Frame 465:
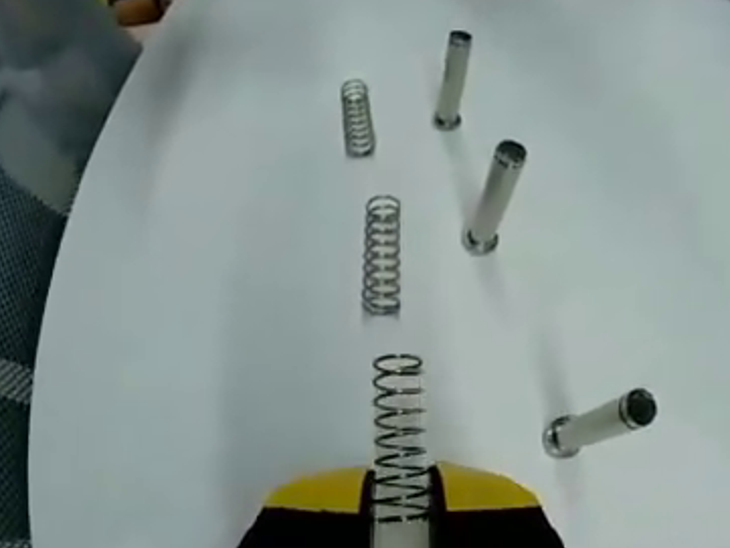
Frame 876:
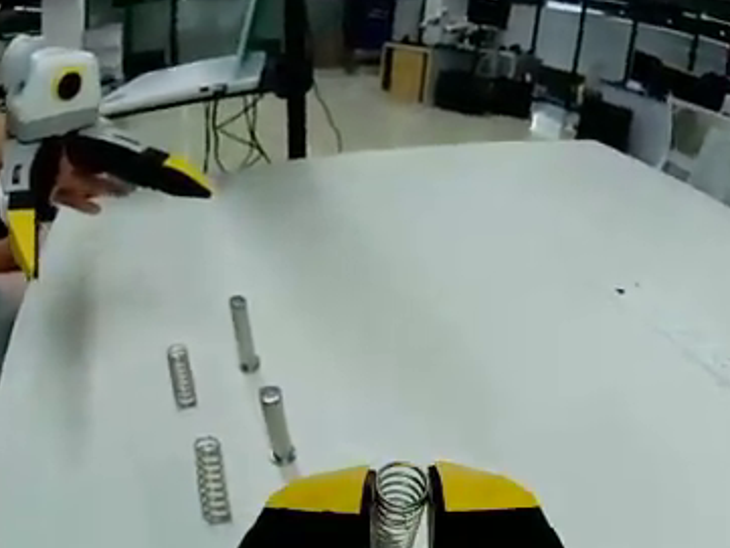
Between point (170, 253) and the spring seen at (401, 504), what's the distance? 39.7 cm
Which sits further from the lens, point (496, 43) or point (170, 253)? point (496, 43)
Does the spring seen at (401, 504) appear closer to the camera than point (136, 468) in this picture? yes
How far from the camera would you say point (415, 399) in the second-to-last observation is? 15.6 cm
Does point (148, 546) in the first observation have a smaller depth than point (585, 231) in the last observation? yes
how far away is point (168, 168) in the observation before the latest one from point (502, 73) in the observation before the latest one 22.3 cm
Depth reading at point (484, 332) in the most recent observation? 33.7 cm
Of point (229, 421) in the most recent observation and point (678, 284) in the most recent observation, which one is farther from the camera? point (678, 284) in the most recent observation
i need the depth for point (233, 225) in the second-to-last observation 19.8 cm
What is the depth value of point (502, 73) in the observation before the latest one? 26.1 cm
